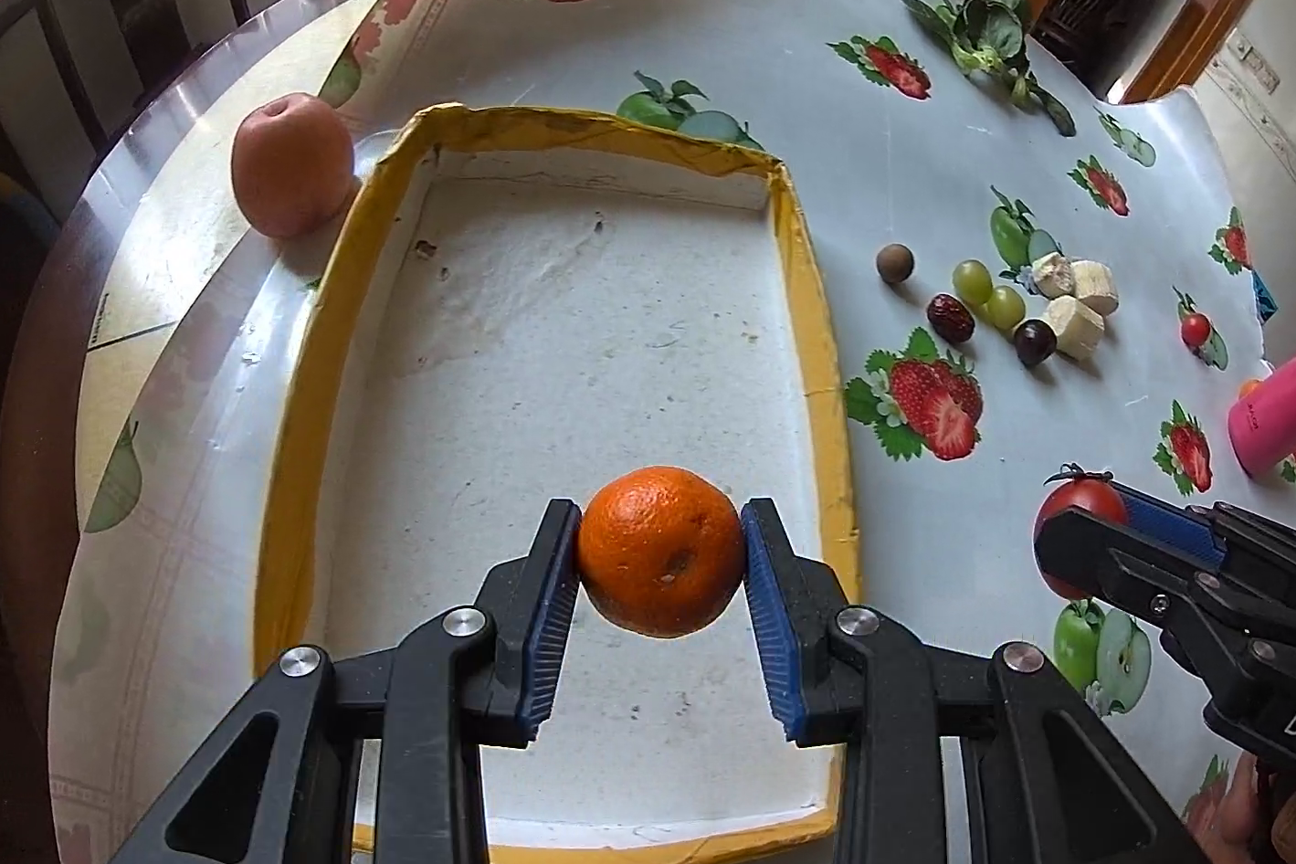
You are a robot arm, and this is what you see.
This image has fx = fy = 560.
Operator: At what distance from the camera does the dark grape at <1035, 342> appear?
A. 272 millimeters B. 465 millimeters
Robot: A.
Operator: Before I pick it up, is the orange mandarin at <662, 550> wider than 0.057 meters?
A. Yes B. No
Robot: B.
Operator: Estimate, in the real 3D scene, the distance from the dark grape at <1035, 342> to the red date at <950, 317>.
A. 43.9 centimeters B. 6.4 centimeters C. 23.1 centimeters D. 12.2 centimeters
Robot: B.
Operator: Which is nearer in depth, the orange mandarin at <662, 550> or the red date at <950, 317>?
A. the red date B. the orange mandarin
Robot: B.
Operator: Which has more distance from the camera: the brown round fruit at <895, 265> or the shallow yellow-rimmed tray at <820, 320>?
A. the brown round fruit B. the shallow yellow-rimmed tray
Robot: A.
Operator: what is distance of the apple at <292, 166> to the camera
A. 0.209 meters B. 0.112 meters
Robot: A.
